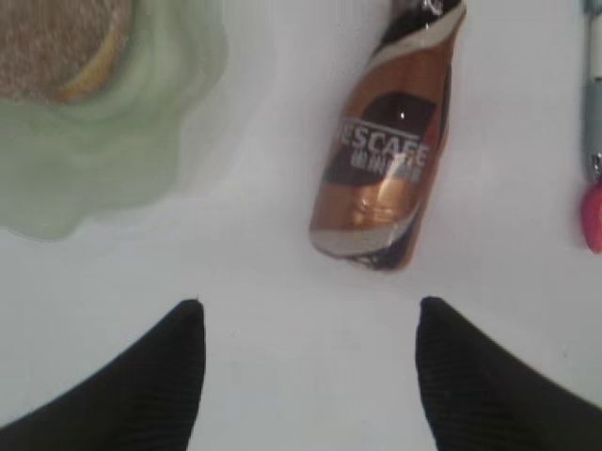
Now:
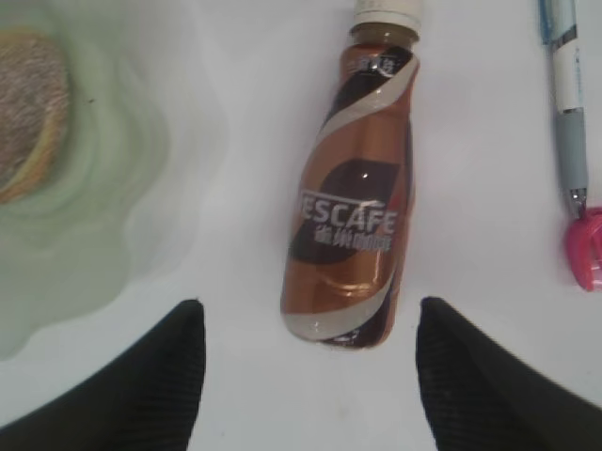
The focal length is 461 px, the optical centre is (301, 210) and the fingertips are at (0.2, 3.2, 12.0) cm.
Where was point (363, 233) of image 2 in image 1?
[397, 161]
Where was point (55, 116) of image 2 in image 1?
[119, 24]
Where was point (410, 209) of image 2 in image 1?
[441, 151]
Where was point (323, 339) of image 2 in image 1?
[346, 255]
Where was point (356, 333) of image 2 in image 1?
[376, 256]
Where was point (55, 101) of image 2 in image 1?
[119, 9]
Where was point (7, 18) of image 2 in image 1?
out of view
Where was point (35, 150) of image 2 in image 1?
[98, 54]
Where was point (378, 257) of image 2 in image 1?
[407, 186]
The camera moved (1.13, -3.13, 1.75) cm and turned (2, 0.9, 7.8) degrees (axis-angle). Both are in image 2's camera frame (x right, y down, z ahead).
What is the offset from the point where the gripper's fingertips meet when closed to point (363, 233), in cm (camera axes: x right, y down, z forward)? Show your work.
Match in image 1: (397, 161)
Lens distortion: small
With the camera's turn undone = (397, 161) rotated by (-2, -0.9, -7.8) degrees = (383, 165)
Shift in y = 165 - 233 = -68 px
Pixels from centre = 165 - 210 = -45 px
Depth = (focal length · move down - pixels from centre · move ahead) / shift = (461 · (-3.13) - (-45) · 1.75) / (-68) = (-1442.93 - (-78.75)) / (-68) = -1364.18 / (-68) = 20.1 cm
Right of the camera = (x - centre x) · depth / focal length = (363 - 301) · 20.1 / 461 = 2.7 cm
Down from the camera = (y - centre y) · depth / focal length = (233 - 210) · 20.1 / 461 = 1.0 cm
Offset = (right, down, depth) - fingertips = (2.7, 1.0, 20.1) - (0.2, 3.2, 12.0) = (2.5, -2.2, 8.1) cm
Is that point where the fingertips would close? no
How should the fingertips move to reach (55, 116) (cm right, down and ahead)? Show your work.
Match in image 1: (119, 24)
Lens distortion: small
With the camera's turn undone = (119, 24) rotated by (-2, -0.9, -7.8) degrees = (91, 68)
Shift in y = 68 - 116 = -48 px
Pixels from centre = 68 - 210 = -142 px
Depth = (focal length · move down - pixels from centre · move ahead) / shift = (461 · (-3.13) - (-142) · 1.75) / (-48) = (-1442.93 - (-248.5)) / (-48) = -1194.43 / (-48) = 24.9 cm
Right of the camera ≈ -13.1 cm
Down from the camera ≈ -5.0 cm
Offset = (right, down, depth) - fingertips = (-13.1, -5.0, 24.9) - (0.2, 3.2, 12.0) = (-13.3, -8.2, 12.9) cm
Is that point where the fingertips would close? no
